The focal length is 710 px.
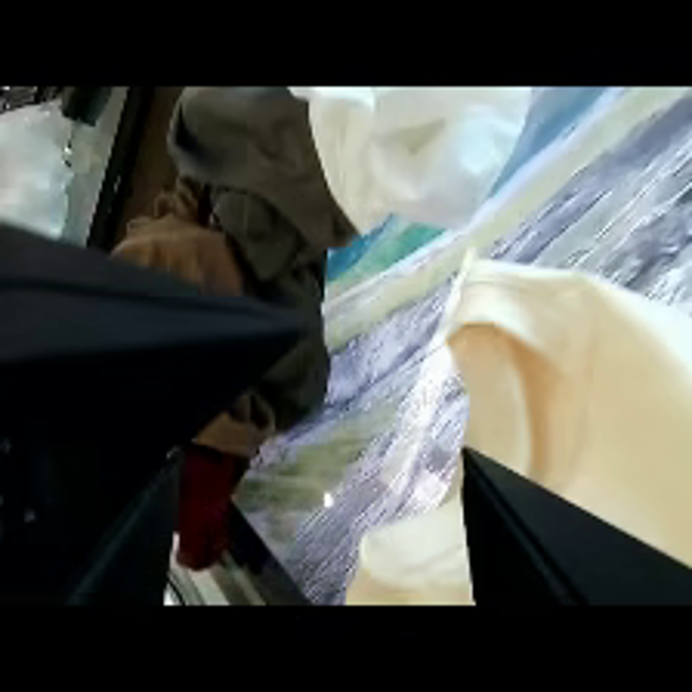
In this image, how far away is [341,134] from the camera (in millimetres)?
417

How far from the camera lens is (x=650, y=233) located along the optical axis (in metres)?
0.37

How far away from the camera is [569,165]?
0.41 m

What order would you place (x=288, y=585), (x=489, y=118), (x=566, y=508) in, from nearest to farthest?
(x=566, y=508) < (x=489, y=118) < (x=288, y=585)

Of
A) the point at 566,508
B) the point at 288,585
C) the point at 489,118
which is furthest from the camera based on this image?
the point at 288,585

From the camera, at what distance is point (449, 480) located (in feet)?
1.46

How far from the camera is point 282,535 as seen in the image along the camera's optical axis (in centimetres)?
58.4

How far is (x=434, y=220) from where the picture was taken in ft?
1.40

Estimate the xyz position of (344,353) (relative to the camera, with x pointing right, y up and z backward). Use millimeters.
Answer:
(34, 24, -553)

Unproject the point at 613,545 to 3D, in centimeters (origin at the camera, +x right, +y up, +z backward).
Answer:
(5.1, -2.6, -11.6)

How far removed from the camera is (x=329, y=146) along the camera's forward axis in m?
0.42

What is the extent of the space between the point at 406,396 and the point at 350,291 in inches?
4.42

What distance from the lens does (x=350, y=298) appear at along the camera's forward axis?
55.7 cm

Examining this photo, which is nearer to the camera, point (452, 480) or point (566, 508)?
point (566, 508)

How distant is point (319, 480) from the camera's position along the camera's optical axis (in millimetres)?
555

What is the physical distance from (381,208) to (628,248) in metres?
0.14

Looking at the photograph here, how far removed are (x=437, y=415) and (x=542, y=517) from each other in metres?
0.34

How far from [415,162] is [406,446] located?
0.606 feet

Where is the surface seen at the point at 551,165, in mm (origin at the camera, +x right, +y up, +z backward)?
(148, 130, -420)

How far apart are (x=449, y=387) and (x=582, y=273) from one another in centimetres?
10.9

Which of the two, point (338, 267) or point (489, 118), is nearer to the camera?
point (489, 118)

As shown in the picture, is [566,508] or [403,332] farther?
[403,332]

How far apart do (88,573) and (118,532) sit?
0.01 meters
